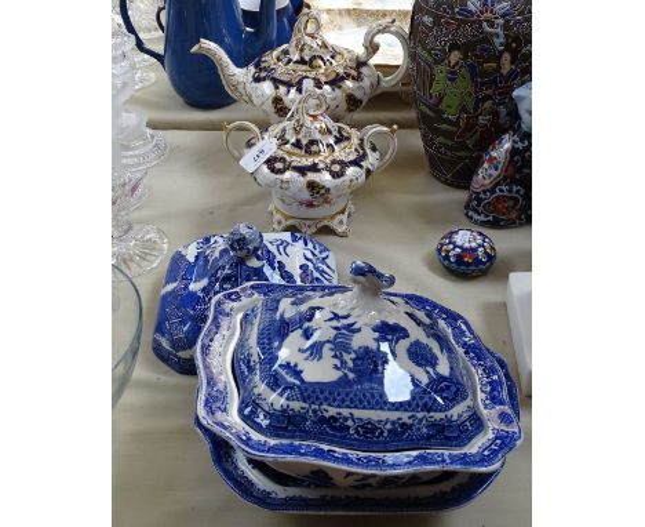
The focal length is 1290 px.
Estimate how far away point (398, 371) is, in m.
1.078
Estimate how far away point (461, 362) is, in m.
1.123
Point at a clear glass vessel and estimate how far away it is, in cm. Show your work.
Location: (124, 330)
Endpoints: (113, 407), (126, 275)
Span in pixels = √((126 - 113)² + (407 - 275)²) = 133 px
True span ≈ 11.8 cm
Depth = focal length × true span / span in pixels = 1290 × 11.8 / 133 = 114.5 cm
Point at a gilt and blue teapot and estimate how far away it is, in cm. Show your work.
Location: (308, 69)
Endpoints: (192, 50), (407, 64)
Span in pixels = √((407 - 192)² + (64 - 50)²) = 215 px
True span ≈ 25.9 cm
Depth = focal length × true span / span in pixels = 1290 × 25.9 / 215 = 155.4 cm
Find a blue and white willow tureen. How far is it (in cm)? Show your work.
Location: (353, 389)
Endpoints: (196, 359), (518, 420)
Span in pixels = √((518 - 196)² + (420 - 359)²) = 328 px
True span ≈ 27.4 cm
Depth = focal length × true span / span in pixels = 1290 × 27.4 / 328 = 107.8 cm
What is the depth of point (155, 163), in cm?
161.0
